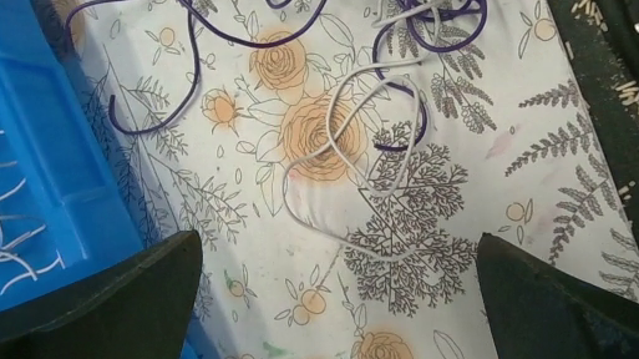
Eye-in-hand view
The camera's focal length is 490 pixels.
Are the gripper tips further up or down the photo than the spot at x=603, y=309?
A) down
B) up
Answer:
B
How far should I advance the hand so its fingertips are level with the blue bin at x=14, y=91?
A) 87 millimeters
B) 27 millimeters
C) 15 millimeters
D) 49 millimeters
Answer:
A
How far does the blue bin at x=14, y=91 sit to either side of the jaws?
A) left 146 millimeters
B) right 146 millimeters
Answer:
A
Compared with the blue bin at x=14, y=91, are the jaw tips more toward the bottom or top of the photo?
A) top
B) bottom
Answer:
B
